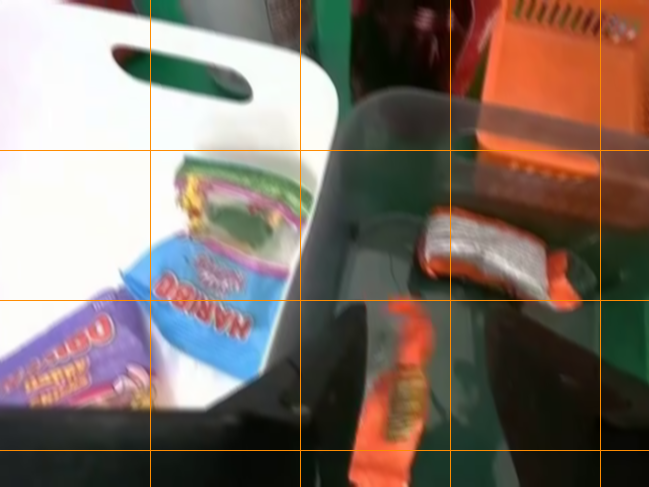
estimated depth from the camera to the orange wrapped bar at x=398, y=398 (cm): 17.2
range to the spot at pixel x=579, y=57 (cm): 25.3
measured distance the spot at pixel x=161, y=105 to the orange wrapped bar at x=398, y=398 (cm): 15.8
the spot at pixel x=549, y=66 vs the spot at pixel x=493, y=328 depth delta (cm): 16.0
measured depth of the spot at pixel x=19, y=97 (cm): 18.5
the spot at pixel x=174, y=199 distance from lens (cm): 21.2
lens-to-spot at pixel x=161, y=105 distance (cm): 19.6
